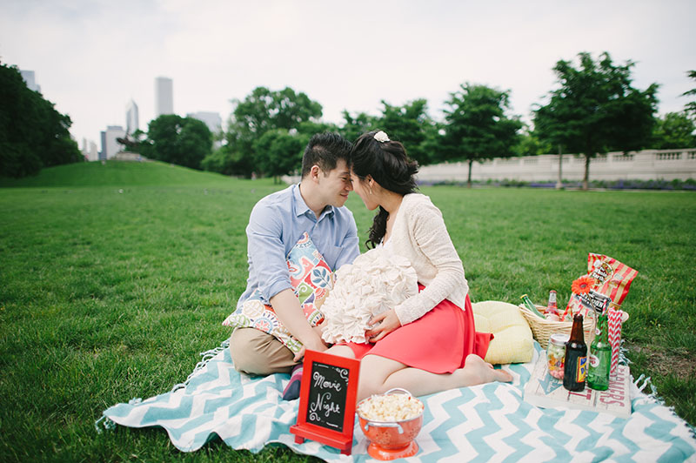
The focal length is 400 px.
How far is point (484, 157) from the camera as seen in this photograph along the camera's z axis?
32.5 metres

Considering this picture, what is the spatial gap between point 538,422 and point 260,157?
148 ft

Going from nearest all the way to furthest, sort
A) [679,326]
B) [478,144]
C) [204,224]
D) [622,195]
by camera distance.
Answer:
[679,326], [204,224], [622,195], [478,144]

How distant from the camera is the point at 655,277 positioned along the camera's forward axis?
5.25 meters

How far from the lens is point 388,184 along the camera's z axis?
9.37 feet

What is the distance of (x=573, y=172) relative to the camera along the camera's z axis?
3344cm

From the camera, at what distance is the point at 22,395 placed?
2.61 metres

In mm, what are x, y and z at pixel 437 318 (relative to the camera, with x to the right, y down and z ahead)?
(586, 569, 2619)

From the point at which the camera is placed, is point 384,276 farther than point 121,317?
No

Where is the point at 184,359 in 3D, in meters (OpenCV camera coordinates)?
(-1.35, 1.05, 3.28)

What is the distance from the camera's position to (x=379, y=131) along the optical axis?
284 centimetres

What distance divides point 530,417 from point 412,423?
33.4 inches

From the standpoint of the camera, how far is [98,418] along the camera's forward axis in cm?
246

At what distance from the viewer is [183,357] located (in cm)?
332

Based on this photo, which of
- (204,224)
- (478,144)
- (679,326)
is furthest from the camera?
(478,144)

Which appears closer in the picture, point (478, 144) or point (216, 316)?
point (216, 316)

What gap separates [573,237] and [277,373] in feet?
24.1

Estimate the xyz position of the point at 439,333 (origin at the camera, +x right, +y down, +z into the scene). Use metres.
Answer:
(0.59, 0.66, 2.57)

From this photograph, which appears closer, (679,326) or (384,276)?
(384,276)

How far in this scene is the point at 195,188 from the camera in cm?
3056

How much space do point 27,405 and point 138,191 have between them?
26423 mm

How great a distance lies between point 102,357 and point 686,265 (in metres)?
7.33

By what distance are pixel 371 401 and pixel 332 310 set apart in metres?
0.72
